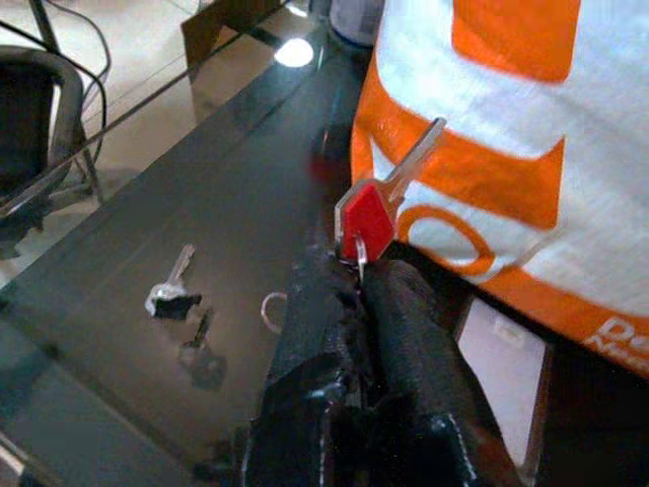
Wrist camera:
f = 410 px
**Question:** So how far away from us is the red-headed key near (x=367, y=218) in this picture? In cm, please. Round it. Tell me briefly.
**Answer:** The distance from the camera to the red-headed key near (x=367, y=218) is 9 cm.

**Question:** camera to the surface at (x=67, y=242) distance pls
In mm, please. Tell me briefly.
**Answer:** Looking through the camera, the surface at (x=67, y=242) is about 241 mm away.

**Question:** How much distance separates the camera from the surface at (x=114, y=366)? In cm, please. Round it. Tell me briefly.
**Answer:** The surface at (x=114, y=366) has a depth from the camera of 21 cm.

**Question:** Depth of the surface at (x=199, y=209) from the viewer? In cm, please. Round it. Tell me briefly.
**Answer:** The surface at (x=199, y=209) lies at roughly 26 cm from the camera.

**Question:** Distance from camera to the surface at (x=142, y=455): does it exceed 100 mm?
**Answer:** yes

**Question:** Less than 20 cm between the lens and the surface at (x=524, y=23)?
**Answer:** yes

